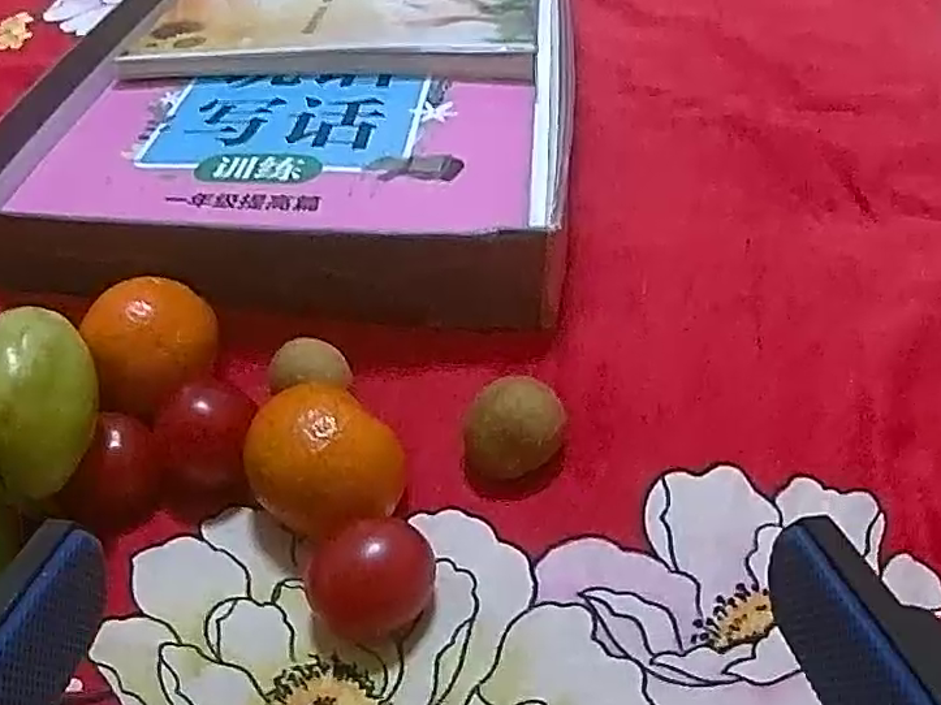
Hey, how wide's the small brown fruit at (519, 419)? ~1 in
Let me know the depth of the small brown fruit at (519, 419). ~8 in
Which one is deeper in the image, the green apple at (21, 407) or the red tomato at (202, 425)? the red tomato
